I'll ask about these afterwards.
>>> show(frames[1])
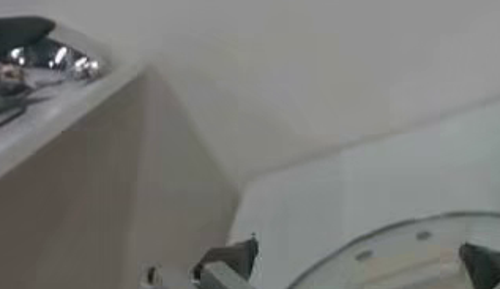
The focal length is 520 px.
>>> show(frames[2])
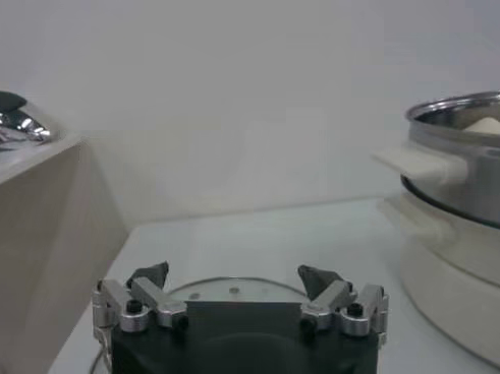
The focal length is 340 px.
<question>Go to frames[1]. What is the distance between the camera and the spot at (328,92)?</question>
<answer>The camera is separated from the spot at (328,92) by 67.8 cm.</answer>
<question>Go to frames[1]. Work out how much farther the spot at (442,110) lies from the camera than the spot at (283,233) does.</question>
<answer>The spot at (442,110) is more remote from the camera than the spot at (283,233) by 10.1 cm.</answer>
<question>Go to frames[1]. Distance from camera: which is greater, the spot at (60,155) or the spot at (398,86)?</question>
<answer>Checking the spot at (60,155) against the spot at (398,86), the farther from the camera turns out to be the spot at (60,155).</answer>
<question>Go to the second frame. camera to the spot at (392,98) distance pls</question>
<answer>Judging by eye, the spot at (392,98) is 63.4 cm from the camera.</answer>
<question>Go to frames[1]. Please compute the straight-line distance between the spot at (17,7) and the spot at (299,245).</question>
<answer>The segment joining the spot at (17,7) and the spot at (299,245) has a length of 47.1 cm.</answer>
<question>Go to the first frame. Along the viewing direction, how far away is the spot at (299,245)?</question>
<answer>The spot at (299,245) sits 52.2 cm from the camera.</answer>
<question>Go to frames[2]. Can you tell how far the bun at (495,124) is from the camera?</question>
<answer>The bun at (495,124) sits 40.1 cm from the camera.</answer>
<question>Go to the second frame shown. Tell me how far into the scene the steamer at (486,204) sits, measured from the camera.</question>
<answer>The range from the camera to the steamer at (486,204) is 28.0 cm.</answer>
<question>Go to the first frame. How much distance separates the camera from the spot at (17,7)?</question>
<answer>Looking through the camera, the spot at (17,7) is about 70.4 cm away.</answer>
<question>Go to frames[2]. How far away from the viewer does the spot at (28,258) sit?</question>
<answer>The camera is separated from the spot at (28,258) by 71.2 cm.</answer>
